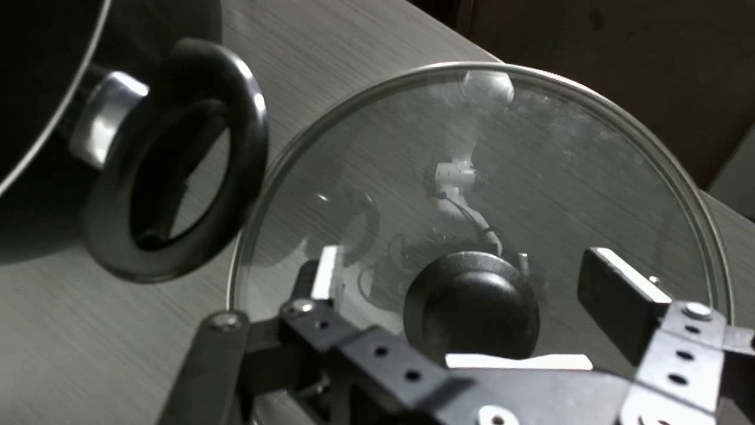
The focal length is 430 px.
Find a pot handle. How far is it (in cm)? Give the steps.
Pixel: (203, 98)
Opposite edges: (125, 278), (242, 61)
Apparent size = sqrt((242 - 125)^2 + (278 - 61)^2) = 247 px
Actual size: about 7.8 cm
Distance = focal length * actual size / apparent size = 430 * 7.8 / 247 = 13.6 cm
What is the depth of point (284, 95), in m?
0.243
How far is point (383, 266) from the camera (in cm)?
23.2
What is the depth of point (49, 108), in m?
0.263
